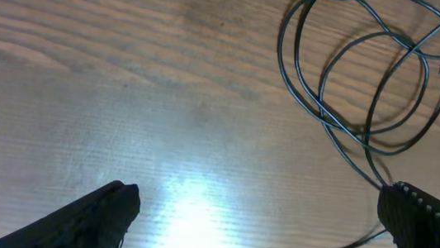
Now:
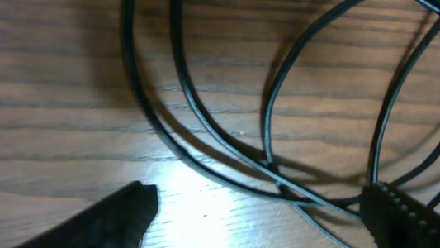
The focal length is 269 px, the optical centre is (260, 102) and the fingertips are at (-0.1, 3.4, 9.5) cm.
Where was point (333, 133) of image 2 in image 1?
[351, 97]
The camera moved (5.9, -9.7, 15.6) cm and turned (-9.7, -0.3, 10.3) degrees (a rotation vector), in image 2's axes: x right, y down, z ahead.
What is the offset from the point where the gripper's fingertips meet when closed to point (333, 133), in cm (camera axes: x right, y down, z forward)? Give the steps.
In image 1: (351, 97)
Lens distortion: small
With the camera's turn undone = (351, 97) rotated by (9.7, 0.3, -10.3) degrees = (348, 34)
Parallax in y = 34 - 133 = -99 px
Pixels from centre = 34 - 102 = -68 px
Depth = (focal length × move down - pixels from centre × move ahead) / parallax = (269 × (-9.7) - (-68) × 15.6) / (-99) = (-2609.3 - (-1060.8)) / (-99) = -1548.5 / (-99) = 15.6 cm
Right of the camera = (x - centre x) × depth / focal length = (333 - 260) × 15.6 / 269 = 4.2 cm
Down from the camera = (y - centre y) × depth / focal length = (133 - 102) × 15.6 / 269 = 1.8 cm
Offset = (right, down, depth) - fingertips = (4.2, 1.8, 15.6) - (-0.1, 3.4, 9.5) = (4.3, -1.6, 6.1) cm
Between the fingers? no
